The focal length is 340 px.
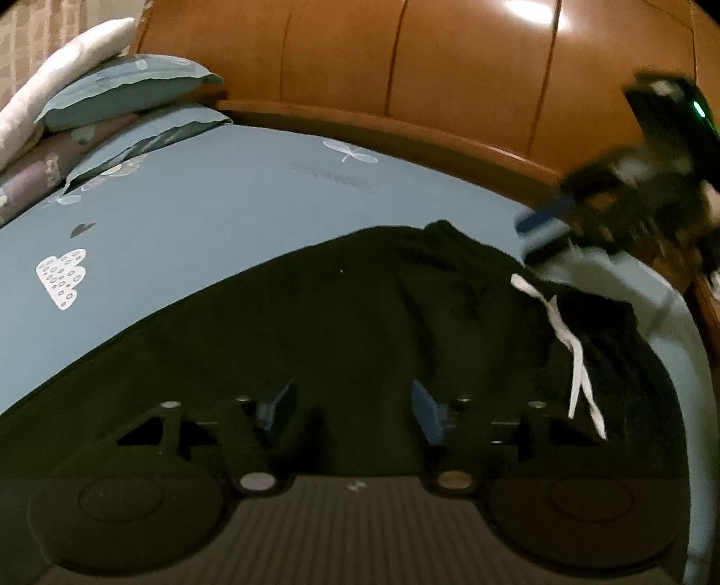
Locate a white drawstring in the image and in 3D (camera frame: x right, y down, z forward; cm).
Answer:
(575, 360), at (16.6, 4.3, 21.3)

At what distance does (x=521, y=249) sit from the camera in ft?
1.21

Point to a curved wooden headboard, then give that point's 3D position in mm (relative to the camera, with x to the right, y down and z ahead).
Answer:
(450,90), at (151, -346, 451)

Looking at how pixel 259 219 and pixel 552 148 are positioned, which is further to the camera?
pixel 552 148

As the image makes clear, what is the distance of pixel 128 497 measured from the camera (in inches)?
1.82

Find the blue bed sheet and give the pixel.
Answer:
(224, 202)

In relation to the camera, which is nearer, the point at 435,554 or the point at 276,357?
the point at 435,554

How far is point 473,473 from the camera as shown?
62 mm

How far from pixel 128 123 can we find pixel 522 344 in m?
0.83

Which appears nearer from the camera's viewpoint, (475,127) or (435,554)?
(435,554)

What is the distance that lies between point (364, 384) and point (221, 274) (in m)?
0.17

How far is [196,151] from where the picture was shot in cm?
54.6

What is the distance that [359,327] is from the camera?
0.797 feet

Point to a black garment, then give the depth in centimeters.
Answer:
(314,324), 24.3 centimeters

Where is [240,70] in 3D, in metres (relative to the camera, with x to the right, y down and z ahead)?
(-0.281, -0.560, 0.627)

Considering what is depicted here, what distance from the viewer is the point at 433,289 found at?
0.28 meters

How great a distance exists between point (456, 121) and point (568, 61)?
0.22 meters

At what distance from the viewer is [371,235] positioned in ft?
1.03

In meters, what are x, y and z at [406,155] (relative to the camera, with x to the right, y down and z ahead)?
(0.086, -0.258, 0.544)

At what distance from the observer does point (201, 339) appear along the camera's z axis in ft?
0.72

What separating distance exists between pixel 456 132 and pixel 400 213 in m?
0.22
